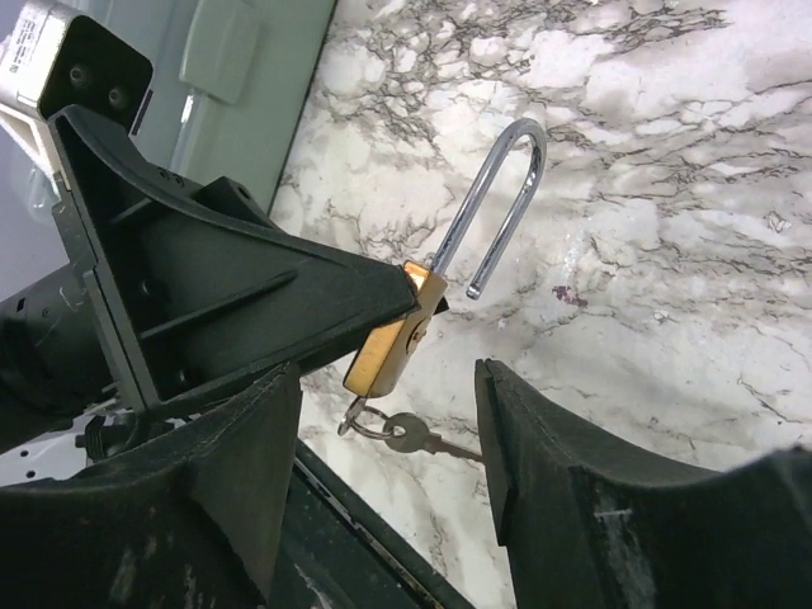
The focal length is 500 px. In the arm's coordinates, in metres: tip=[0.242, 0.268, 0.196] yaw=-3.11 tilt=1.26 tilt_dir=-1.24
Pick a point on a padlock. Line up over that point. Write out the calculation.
Padlock: pixel (378, 364)
Where the gripper would land: (617, 405)
Gap right in the image ≈ -0.016 m
Gap up in the image ≈ 0.006 m
Image right, in the arm's axes = (cos(yaw), sin(yaw)) = (cos(-3.11), sin(-3.11)) = (-1.000, -0.032)
Image up, in the arm's axes = (-sin(yaw), cos(yaw)) = (0.032, -1.000)
Move = gap right × image right + gap up × image up = -0.016 × (-1.000, -0.032) + 0.006 × (0.032, -1.000) = (0.016, -0.005) m
Goal = tip + move = (0.242, 0.268) + (0.016, -0.005) = (0.258, 0.263) m
Length of the move = √(0.016² + (-0.005)²) = 0.017 m
Lined up already (within 0.02 m)? 0.017 < 0.02, so yes
